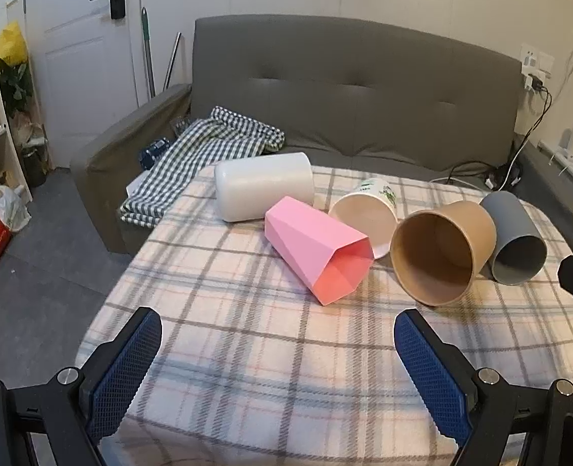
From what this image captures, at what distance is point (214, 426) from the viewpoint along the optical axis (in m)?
0.175

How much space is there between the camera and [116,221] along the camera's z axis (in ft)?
2.543

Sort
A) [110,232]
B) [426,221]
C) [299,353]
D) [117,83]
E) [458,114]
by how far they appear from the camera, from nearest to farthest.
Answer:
[299,353] → [426,221] → [110,232] → [458,114] → [117,83]

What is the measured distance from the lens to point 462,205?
0.263 metres

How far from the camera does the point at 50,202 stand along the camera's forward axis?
1278 mm

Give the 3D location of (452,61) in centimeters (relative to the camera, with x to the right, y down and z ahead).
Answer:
(53.0, -53.7, 77.3)

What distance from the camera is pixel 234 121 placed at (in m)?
0.975

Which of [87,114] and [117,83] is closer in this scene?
[117,83]

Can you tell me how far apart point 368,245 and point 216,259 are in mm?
147

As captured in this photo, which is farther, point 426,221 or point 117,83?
point 117,83

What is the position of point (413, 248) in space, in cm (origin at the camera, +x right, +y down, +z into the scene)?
(12.8, 1.6, 29.5)

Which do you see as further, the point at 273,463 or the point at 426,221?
the point at 426,221

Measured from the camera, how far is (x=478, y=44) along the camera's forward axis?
0.793m

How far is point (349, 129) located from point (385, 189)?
71.2 cm

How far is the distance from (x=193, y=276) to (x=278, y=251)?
0.277 ft

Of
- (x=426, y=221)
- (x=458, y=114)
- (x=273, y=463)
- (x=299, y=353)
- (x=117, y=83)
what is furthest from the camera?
(x=117, y=83)

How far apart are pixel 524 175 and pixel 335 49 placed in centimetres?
73.7

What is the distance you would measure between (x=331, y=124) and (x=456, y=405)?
988 mm

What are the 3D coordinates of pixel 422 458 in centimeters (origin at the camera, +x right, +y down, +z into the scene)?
(9.4, 15.4, 15.6)

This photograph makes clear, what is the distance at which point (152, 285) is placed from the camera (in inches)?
10.64

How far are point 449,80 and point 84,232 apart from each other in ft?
4.848

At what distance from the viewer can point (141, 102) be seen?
1.205 meters

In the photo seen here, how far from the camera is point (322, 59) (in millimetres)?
868
